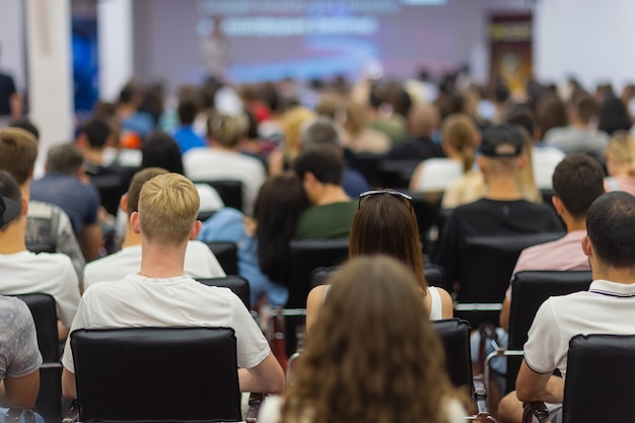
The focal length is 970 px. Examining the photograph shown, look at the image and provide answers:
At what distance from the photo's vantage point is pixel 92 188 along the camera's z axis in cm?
535

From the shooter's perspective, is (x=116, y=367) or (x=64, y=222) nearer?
(x=116, y=367)

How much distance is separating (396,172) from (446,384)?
20.3ft

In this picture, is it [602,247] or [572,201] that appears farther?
[572,201]

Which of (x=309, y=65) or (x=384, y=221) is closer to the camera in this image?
(x=384, y=221)

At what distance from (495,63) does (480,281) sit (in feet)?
62.7

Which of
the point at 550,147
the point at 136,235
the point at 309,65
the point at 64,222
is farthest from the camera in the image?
the point at 309,65

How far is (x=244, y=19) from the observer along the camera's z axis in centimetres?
2142

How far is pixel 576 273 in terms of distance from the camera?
3.21 meters

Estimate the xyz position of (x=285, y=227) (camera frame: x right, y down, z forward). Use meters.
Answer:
(-0.15, 0.07, 4.48)

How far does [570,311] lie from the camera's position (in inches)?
102

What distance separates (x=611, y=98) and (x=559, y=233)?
16.6 feet

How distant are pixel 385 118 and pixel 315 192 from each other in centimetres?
748

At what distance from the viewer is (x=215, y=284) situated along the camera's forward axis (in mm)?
3152

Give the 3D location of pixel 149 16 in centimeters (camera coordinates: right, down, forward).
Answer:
(-374, -434, 2170)

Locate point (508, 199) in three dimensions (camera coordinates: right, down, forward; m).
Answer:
(0.88, -0.06, 4.50)

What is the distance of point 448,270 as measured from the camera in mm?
4309

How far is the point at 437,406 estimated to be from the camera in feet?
5.43

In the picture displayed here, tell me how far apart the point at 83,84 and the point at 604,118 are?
10.9 meters

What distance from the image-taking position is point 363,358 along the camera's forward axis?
63.1 inches

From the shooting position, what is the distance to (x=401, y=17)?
21.6 metres

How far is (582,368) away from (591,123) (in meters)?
6.94

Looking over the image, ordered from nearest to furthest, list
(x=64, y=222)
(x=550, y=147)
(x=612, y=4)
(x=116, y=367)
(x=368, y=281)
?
(x=368, y=281) → (x=116, y=367) → (x=64, y=222) → (x=550, y=147) → (x=612, y=4)
